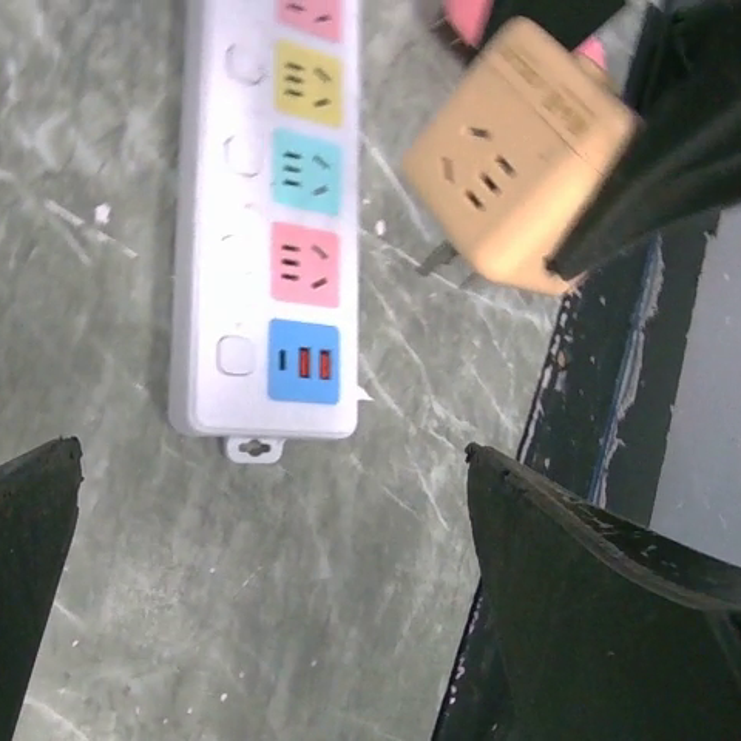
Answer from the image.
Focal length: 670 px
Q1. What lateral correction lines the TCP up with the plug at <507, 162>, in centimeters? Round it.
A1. 6 centimeters right or so.

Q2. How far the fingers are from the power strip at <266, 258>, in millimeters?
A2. My estimate: 145 millimeters.

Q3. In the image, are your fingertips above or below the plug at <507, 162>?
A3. In the image, the fingertips are below the plug at <507, 162>.

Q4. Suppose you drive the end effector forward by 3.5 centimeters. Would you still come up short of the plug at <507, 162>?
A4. yes

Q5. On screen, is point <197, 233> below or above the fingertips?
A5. In the picture, point <197, 233> is above the fingertips.

